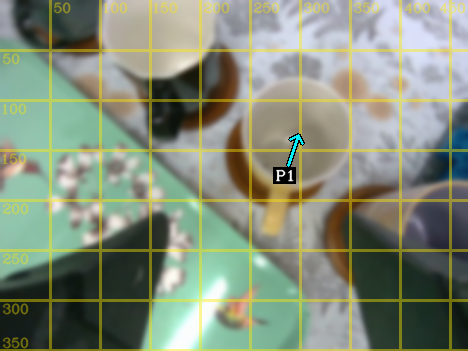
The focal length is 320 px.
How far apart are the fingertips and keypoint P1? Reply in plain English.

Approximately 19.1 cm.

